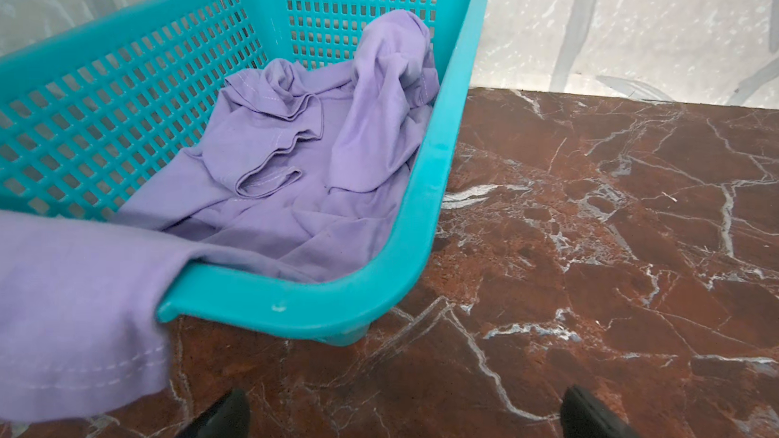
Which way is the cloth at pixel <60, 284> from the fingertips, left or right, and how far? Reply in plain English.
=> 8.8 cm left to line up with the cloth at pixel <60, 284>.
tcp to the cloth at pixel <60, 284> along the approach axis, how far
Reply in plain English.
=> 0.6 cm.
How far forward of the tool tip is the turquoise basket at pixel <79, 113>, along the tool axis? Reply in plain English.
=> The turquoise basket at pixel <79, 113>: 15.8 cm.
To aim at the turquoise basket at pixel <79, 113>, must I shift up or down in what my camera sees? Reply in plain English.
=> Go up to aim at the turquoise basket at pixel <79, 113>.
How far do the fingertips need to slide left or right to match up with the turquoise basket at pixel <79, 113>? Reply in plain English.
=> From here, 21.1 cm left.
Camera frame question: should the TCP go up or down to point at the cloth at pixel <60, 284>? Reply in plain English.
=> Nudge it up.
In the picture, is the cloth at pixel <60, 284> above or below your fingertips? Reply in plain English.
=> In the picture, the cloth at pixel <60, 284> is above the fingertips.
